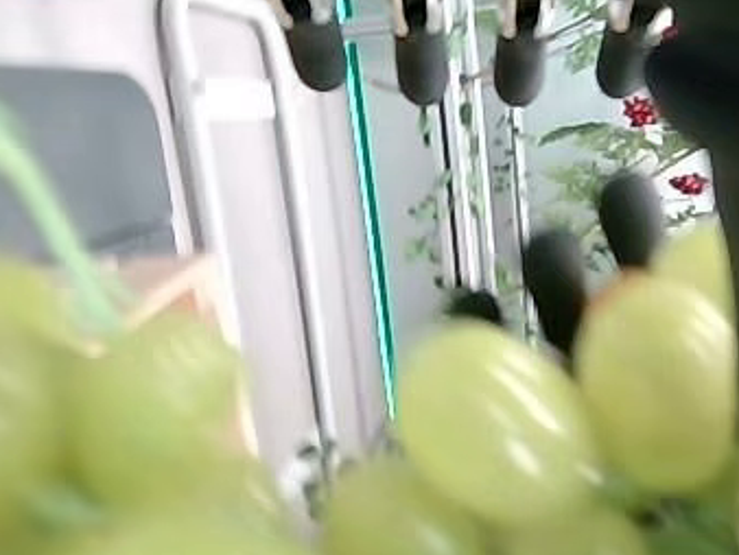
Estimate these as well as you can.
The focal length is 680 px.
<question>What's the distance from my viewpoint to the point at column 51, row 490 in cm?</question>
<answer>About 8.9 centimetres</answer>
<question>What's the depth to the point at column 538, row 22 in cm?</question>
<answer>About 16.8 centimetres</answer>
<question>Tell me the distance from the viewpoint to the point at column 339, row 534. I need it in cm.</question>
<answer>About 9.3 centimetres</answer>
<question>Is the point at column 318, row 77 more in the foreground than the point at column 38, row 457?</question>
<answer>No</answer>
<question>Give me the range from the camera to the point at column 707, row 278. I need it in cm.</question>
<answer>About 11.3 centimetres</answer>
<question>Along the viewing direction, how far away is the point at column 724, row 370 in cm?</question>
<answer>About 9.0 centimetres</answer>
